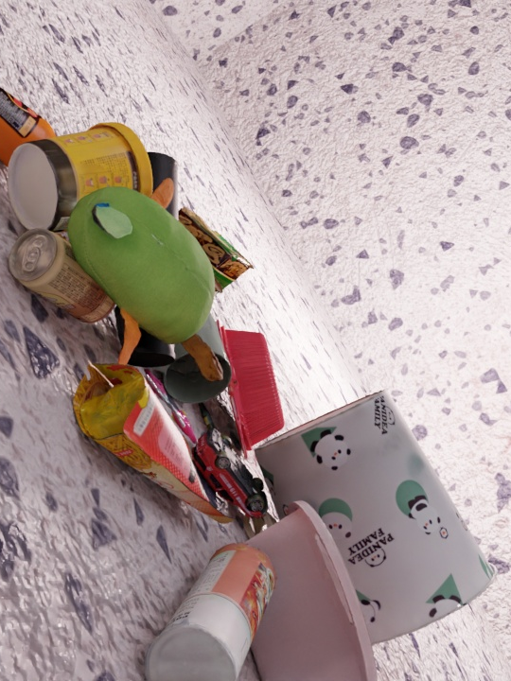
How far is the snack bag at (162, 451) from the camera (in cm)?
85.2
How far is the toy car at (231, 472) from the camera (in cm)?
101.9
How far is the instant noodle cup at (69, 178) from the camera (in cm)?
91.3
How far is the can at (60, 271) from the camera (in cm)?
85.9
